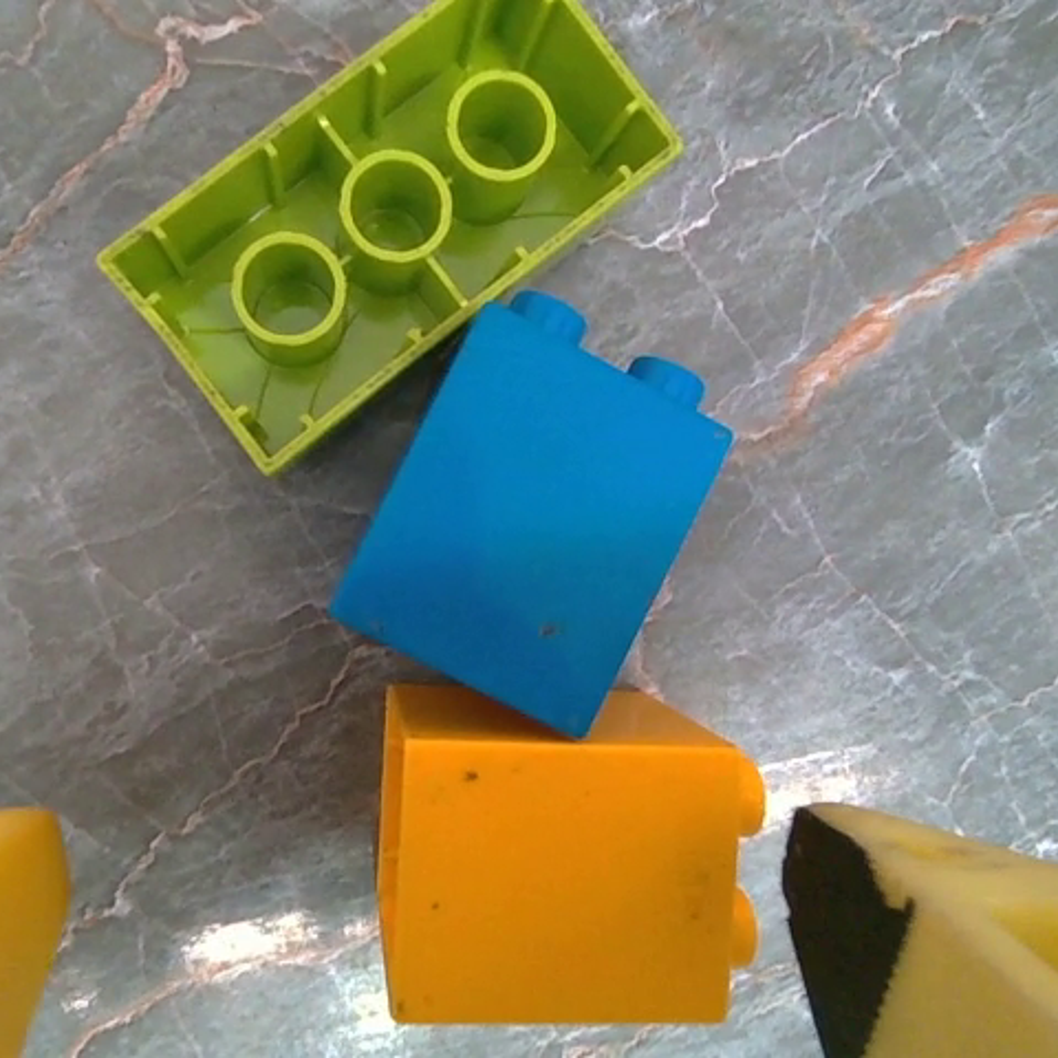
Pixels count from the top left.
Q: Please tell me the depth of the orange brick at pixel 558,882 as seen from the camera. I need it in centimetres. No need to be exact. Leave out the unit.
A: 9
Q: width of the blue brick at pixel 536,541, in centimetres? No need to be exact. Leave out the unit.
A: 3
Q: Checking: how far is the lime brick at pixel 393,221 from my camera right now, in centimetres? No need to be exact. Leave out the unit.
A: 12
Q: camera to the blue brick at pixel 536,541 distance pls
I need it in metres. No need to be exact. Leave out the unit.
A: 0.09
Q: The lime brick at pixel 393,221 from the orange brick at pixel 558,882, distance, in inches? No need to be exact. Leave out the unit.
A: 3
